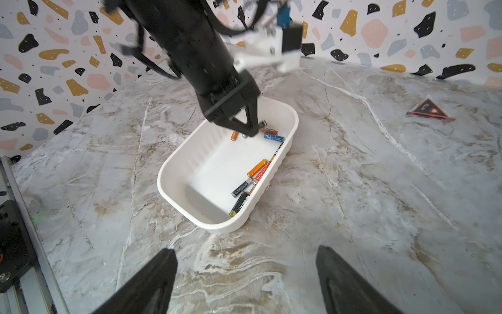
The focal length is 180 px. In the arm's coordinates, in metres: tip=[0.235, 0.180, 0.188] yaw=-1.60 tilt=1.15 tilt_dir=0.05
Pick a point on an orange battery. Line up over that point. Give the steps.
Orange battery: at (262, 162)
Spot straight below the gripper: (271, 288)
Offset right in the picture: about -0.002 m
Offset up in the picture: about 0.178 m
Picture right, in the arm's axes = (cos(yaw), sin(yaw)) = (cos(-1.60), sin(-1.60)) = (-0.029, -1.000)
Picture up, in the arm's axes = (-sin(yaw), cos(yaw)) = (1.000, -0.029)
Move = offset right * picture right + offset up * picture up = -0.002 * (-0.029, -1.000) + 0.178 * (1.000, -0.029) = (0.178, -0.003) m
Target = tip + move = (0.235, 0.180) + (0.178, -0.003) = (0.413, 0.177) m
Length of the move = sqrt(0.178^2 + (-0.003)^2) = 0.178 m
Already lined up (within 0.02 m)? 0.178 >= 0.02, so no
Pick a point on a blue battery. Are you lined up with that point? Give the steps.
Blue battery: at (271, 136)
Spot straight below the gripper: (271, 288)
Offset right in the picture: about 0.018 m
Offset up in the picture: about 0.239 m
Picture right, in the arm's axes = (cos(yaw), sin(yaw)) = (cos(-1.60), sin(-1.60)) = (-0.029, -1.000)
Picture up, in the arm's axes = (-sin(yaw), cos(yaw)) = (1.000, -0.029)
Move = offset right * picture right + offset up * picture up = 0.018 * (-0.029, -1.000) + 0.239 * (1.000, -0.029) = (0.238, -0.025) m
Target = tip + move = (0.235, 0.180) + (0.238, -0.025) = (0.473, 0.155) m
Length of the move = sqrt(0.238^2 + (-0.025)^2) = 0.239 m
Lined up (within 0.02 m)? 0.239 >= 0.02, so no
